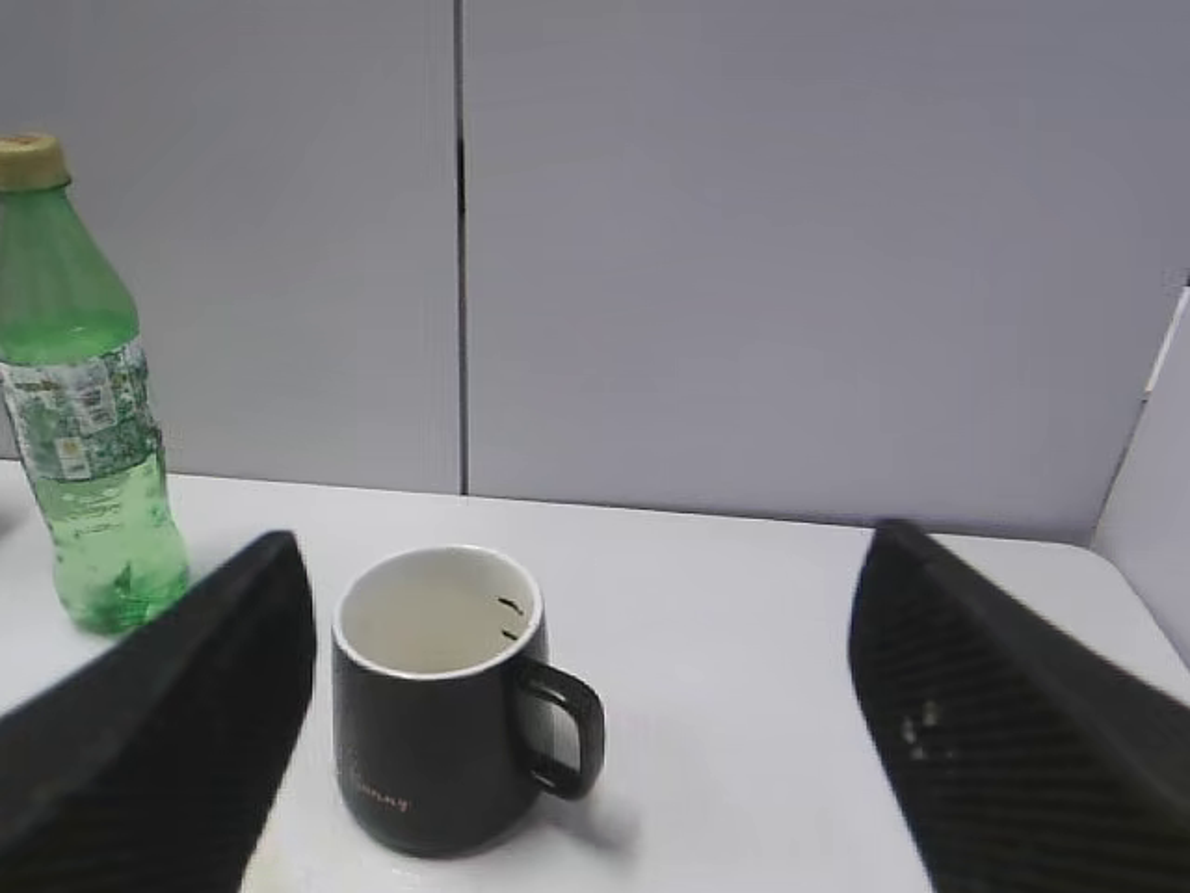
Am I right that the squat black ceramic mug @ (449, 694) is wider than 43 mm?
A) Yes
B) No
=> A) Yes
